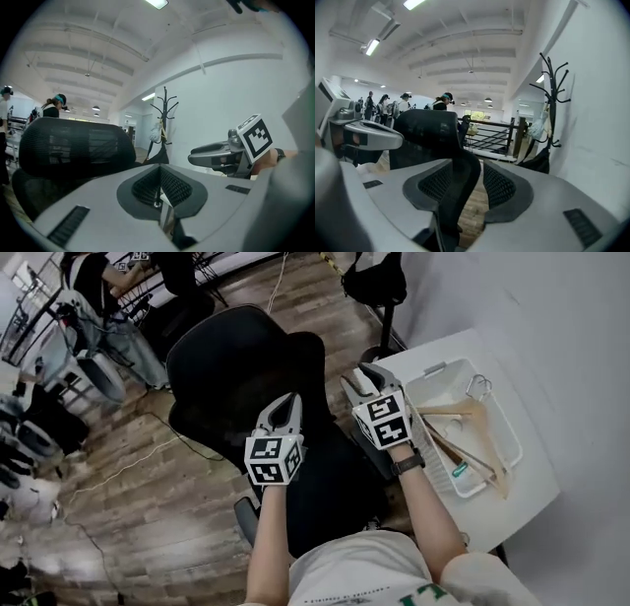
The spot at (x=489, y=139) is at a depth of 259 centimeters.
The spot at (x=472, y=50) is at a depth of 237 centimeters.
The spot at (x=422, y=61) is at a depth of 289 centimeters.
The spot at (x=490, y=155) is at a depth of 231 centimeters.
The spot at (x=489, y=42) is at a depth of 183 centimeters.
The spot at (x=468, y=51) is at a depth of 242 centimeters.
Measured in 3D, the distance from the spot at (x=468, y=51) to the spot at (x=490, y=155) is 366 centimeters.
